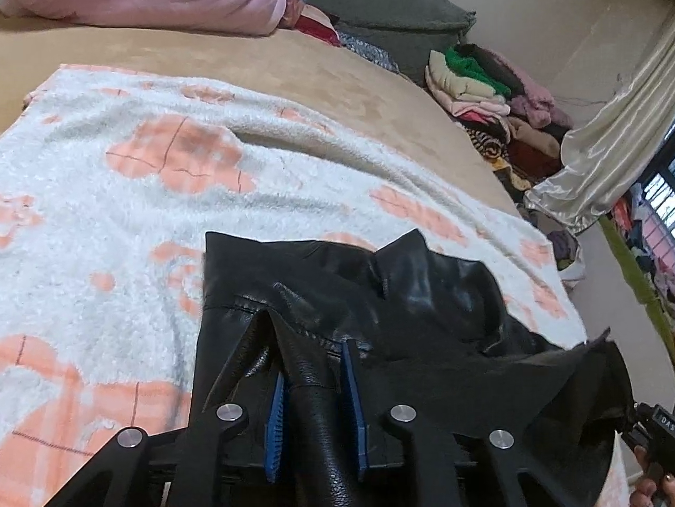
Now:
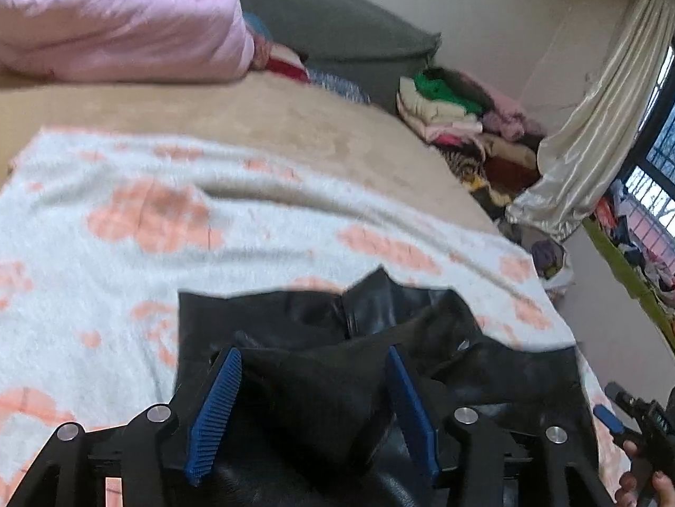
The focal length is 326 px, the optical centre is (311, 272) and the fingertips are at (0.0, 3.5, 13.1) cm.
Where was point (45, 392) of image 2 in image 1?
[46, 341]
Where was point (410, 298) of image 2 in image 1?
[440, 265]
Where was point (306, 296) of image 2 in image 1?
[341, 250]
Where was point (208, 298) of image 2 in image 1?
[241, 241]
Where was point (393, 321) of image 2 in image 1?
[428, 287]
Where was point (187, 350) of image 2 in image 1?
[214, 298]
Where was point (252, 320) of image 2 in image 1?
[288, 270]
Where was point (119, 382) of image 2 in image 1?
[133, 331]
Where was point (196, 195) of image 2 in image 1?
[227, 136]
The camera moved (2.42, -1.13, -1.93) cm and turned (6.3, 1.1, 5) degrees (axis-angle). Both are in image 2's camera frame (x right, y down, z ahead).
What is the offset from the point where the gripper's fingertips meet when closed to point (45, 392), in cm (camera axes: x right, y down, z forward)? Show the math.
In image 1: (46, 341)
Lens distortion: too large to triangulate
Depth ≈ 14.5 cm
Right of the camera ≈ -17.1 cm
Down from the camera ≈ 7.7 cm
From the fingertips = (right, down, depth) − fingertips = (-17.1, 7.7, 14.5) − (0.0, 3.5, 13.1) = (-17.1, 4.2, 1.4) cm
Between the fingers? no
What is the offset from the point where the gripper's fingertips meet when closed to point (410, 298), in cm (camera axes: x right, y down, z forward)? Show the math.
In image 1: (440, 265)
Lens distortion: too large to triangulate
Depth ≈ 34.5 cm
Right of the camera ≈ 10.8 cm
Down from the camera ≈ 2.8 cm
From the fingertips = (right, down, depth) − fingertips = (10.8, 2.8, 34.5) − (0.0, 3.5, 13.1) = (10.8, -0.7, 21.4) cm
Between the fingers? no
